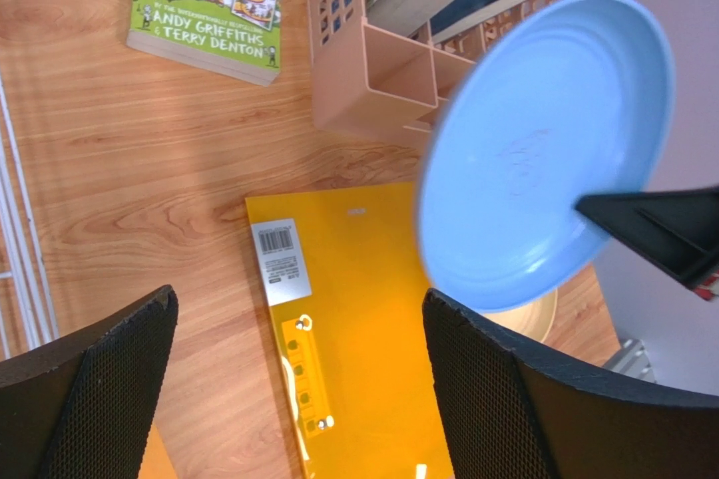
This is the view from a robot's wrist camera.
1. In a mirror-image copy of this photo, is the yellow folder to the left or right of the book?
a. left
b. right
a
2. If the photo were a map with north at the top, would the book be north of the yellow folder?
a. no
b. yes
b
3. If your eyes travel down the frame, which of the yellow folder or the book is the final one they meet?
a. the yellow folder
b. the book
a
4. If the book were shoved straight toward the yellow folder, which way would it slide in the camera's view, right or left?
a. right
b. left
a
